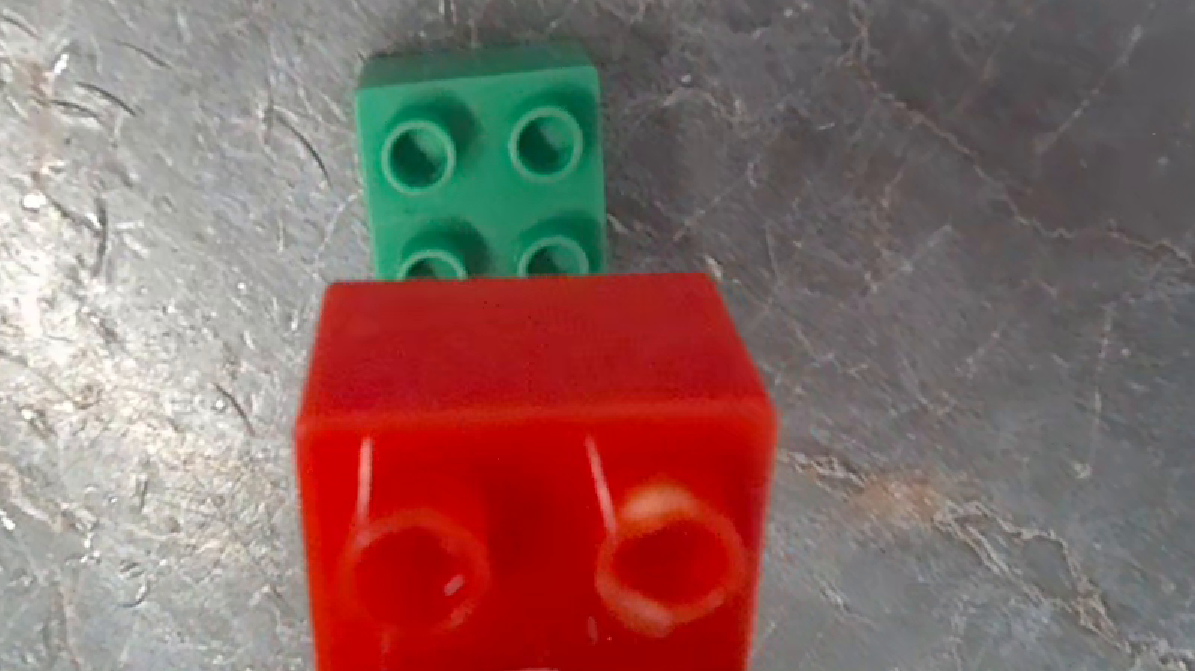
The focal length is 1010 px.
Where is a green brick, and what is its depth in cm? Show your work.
Location: (479, 132)
Endpoints: (363, 169), (602, 156)
Size in pixels = √((602 - 363)² + (169 - 156)²) = 239 px
Real size ≈ 3.1 cm
Depth = focal length × real size / size in pixels = 1010 × 3.1 / 239 = 13.1 cm
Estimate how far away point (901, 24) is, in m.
0.15
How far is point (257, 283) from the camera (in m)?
0.16
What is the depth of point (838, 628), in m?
0.18
